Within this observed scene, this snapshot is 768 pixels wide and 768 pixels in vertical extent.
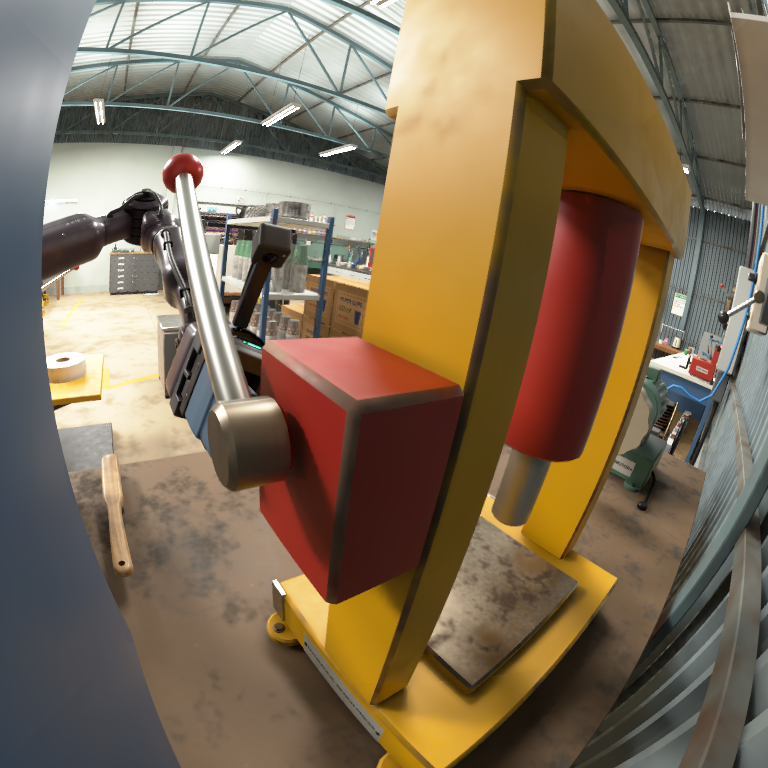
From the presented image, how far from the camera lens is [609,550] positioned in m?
0.514

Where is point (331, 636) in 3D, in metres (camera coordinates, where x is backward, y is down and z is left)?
(-0.252, 0.198, 0.041)

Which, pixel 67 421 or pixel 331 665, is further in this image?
pixel 67 421

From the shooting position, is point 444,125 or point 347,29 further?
point 347,29

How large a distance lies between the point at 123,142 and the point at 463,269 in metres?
9.337

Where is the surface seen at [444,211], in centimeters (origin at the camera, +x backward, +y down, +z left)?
(-13.2, -6.5, -2.3)

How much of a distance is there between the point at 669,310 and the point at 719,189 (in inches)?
100.73

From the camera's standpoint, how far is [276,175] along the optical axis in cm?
810.4

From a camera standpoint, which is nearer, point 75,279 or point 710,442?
point 710,442

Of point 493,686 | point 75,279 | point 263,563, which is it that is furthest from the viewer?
point 75,279

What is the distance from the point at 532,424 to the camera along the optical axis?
0.255 meters

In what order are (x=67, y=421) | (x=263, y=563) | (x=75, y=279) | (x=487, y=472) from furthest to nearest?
(x=75, y=279), (x=67, y=421), (x=263, y=563), (x=487, y=472)

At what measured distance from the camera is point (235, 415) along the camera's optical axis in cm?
11.6

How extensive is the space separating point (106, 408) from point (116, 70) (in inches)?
231.89

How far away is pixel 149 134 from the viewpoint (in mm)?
5750

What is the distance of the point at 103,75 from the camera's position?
3809 mm

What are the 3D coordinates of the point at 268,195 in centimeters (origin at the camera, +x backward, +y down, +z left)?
(-819.9, -458.0, 280.6)

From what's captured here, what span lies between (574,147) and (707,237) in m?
8.054

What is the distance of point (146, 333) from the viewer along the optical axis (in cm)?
413.6

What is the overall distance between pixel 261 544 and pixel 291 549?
354mm

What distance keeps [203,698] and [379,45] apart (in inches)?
253.34

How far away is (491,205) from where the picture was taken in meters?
0.116

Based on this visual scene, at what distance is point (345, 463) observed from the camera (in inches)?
4.32
